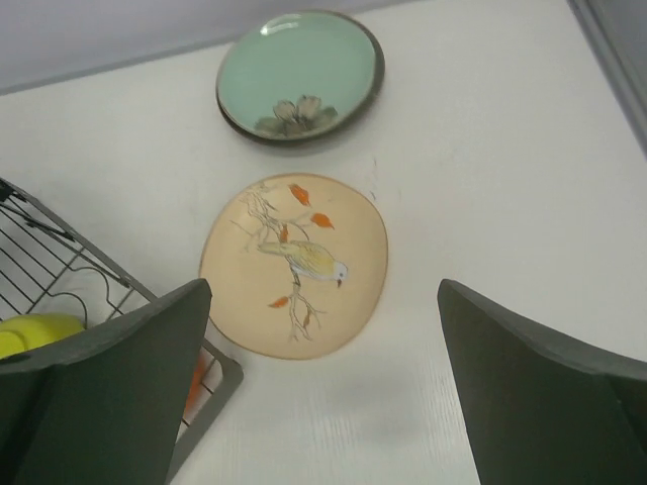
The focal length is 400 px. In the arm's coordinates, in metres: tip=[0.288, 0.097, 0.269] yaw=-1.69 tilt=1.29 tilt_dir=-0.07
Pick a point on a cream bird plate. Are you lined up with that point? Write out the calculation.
Cream bird plate: pixel (295, 257)
Spot straight below the gripper: (367, 366)
Gap right in the picture: about -0.072 m
Gap up in the picture: about 0.113 m
Picture right, in the arm's axes = (cos(yaw), sin(yaw)) = (cos(-1.69), sin(-1.69)) = (-0.119, -0.993)
Picture up, in the arm's axes = (-sin(yaw), cos(yaw)) = (0.993, -0.119)
Move = gap right * picture right + gap up * picture up = -0.072 * (-0.119, -0.993) + 0.113 * (0.993, -0.119) = (0.121, 0.058) m
New position = tip + move = (0.288, 0.097) + (0.121, 0.058) = (0.409, 0.155) m
Length of the move = sqrt(0.121^2 + 0.058^2) = 0.134 m
Lined up (within 0.02 m)? 0.134 >= 0.02, so no
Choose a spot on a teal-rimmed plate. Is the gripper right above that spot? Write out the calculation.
Teal-rimmed plate: pixel (304, 73)
Spot straight below the gripper: (367, 366)
Gap right in the picture: about -0.065 m
Gap up in the picture: about 0.363 m
Picture right, in the arm's axes = (cos(yaw), sin(yaw)) = (cos(-1.69), sin(-1.69)) = (-0.119, -0.993)
Picture up, in the arm's axes = (-sin(yaw), cos(yaw)) = (0.993, -0.119)
Move = gap right * picture right + gap up * picture up = -0.065 * (-0.119, -0.993) + 0.363 * (0.993, -0.119) = (0.368, 0.021) m
New position = tip + move = (0.288, 0.097) + (0.368, 0.021) = (0.656, 0.118) m
Length of the move = sqrt(0.368^2 + 0.021^2) = 0.369 m
Lined up (within 0.02 m)? 0.369 >= 0.02, so no
